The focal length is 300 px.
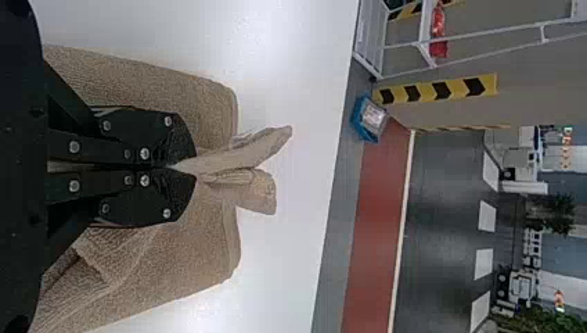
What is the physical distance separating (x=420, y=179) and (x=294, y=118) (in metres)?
3.068

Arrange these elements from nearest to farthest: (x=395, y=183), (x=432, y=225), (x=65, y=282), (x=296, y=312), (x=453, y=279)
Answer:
(x=65, y=282)
(x=296, y=312)
(x=395, y=183)
(x=432, y=225)
(x=453, y=279)

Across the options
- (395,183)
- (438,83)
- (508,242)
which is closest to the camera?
(438,83)

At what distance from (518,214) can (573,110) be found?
395.03 inches

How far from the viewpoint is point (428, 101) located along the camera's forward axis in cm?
203.7

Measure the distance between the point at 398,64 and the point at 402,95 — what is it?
215 mm

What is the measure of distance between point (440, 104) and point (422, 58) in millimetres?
339

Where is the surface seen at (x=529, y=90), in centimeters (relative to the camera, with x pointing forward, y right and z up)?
(168.6, 131.1, 42.1)

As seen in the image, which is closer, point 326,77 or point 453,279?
point 326,77

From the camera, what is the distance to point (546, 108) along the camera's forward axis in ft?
6.160

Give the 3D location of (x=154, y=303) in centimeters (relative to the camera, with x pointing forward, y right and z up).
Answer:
(26.3, -12.7, -12.1)

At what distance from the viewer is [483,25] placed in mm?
1818

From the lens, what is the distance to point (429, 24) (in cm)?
174.8

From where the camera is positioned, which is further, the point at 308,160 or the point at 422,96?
the point at 422,96

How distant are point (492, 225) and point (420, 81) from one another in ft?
19.633

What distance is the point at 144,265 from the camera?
9.97 inches

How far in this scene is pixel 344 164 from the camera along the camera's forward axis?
2.082 m

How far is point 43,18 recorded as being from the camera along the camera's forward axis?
0.217m

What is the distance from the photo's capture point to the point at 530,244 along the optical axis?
1087.7 centimetres

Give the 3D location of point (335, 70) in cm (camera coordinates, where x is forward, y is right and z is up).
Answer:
(49.5, 6.2, 15.6)

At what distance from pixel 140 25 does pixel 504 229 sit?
31.583 ft

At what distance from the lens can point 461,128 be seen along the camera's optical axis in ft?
8.135

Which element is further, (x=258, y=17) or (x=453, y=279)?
(x=453, y=279)
